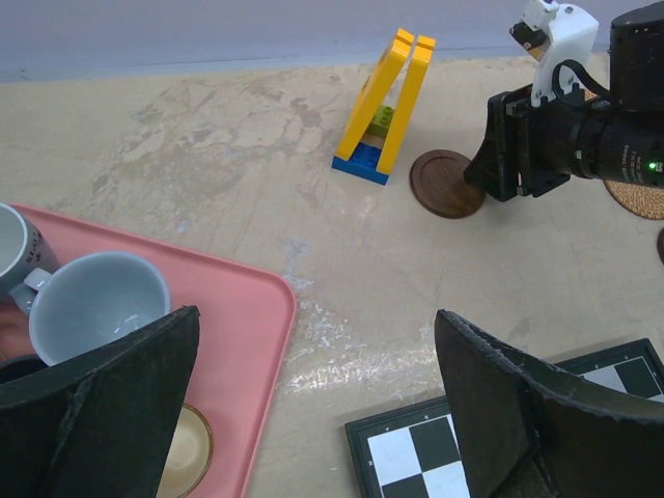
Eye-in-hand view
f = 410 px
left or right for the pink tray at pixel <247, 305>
left
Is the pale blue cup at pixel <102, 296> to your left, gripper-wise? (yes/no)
Yes
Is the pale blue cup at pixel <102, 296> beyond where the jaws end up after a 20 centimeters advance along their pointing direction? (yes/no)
No
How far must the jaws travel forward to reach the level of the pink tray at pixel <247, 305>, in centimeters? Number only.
13.4
